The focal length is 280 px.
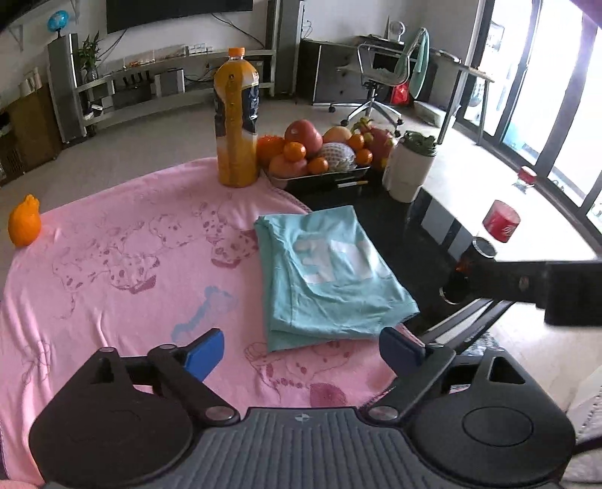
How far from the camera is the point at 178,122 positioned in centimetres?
175.2

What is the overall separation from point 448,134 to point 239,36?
198.4 cm

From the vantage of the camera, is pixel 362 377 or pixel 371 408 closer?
pixel 371 408

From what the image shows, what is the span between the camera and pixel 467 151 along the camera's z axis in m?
1.865

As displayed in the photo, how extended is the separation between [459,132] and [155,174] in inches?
105.44

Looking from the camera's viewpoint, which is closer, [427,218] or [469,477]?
[469,477]

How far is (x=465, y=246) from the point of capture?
52.4 centimetres

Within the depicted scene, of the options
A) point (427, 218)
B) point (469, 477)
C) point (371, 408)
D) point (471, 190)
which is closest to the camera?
point (469, 477)

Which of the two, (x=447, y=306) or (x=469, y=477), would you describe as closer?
(x=469, y=477)

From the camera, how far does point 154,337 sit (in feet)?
1.095

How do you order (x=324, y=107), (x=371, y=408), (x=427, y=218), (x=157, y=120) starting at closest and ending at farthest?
(x=371, y=408)
(x=427, y=218)
(x=157, y=120)
(x=324, y=107)

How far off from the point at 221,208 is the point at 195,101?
2.059m

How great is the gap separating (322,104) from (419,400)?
96.77 inches

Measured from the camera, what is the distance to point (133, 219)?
18.95 inches

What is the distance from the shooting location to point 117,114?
5.330ft

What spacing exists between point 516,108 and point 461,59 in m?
0.686

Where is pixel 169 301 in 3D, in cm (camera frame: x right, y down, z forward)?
(-19.6, 5.3, 37.3)

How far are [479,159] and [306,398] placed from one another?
2.295 metres

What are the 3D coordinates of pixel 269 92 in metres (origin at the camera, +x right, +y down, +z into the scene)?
(-0.304, -1.508, 2.098)

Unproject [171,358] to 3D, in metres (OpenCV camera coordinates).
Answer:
(-0.045, 0.032, 0.084)

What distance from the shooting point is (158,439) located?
0.046 meters

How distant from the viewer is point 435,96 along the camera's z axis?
218.5 centimetres

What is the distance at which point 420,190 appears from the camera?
0.645 meters
